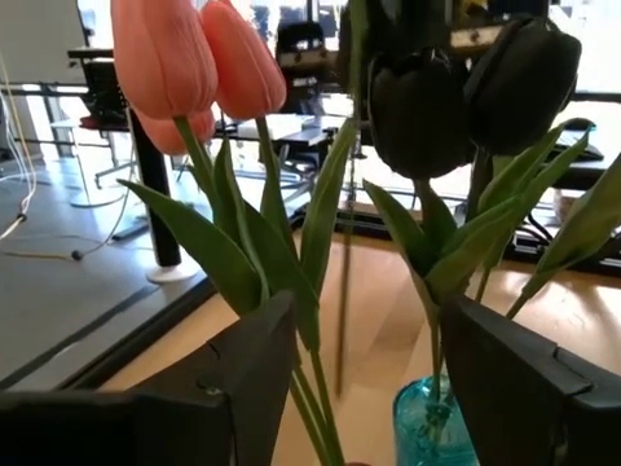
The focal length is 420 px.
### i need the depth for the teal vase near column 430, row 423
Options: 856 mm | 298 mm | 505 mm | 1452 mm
298 mm

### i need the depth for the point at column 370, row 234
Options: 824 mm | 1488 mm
824 mm

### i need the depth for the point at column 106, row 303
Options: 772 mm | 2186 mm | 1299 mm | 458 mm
2186 mm

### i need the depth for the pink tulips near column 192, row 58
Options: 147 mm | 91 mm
147 mm

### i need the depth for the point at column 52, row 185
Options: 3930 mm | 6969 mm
3930 mm

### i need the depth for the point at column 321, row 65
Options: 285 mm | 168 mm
285 mm

